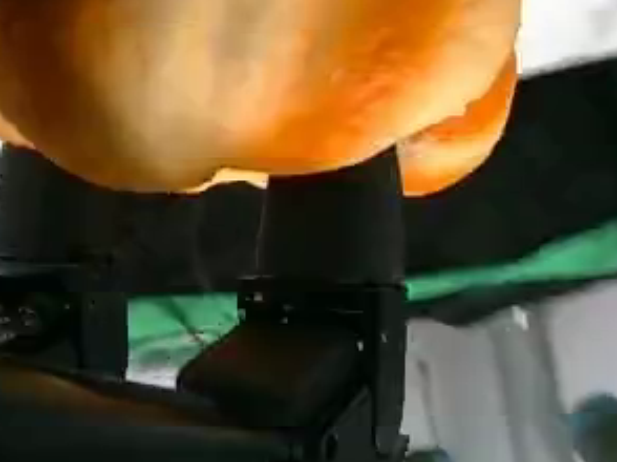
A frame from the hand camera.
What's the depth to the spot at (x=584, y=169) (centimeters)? 80.2
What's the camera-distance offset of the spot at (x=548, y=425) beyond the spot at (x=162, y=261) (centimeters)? 76.6
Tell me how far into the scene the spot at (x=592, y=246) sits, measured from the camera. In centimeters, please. 83.7
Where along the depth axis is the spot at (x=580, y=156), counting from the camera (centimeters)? 80.3
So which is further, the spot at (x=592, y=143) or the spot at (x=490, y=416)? spot at (x=490, y=416)
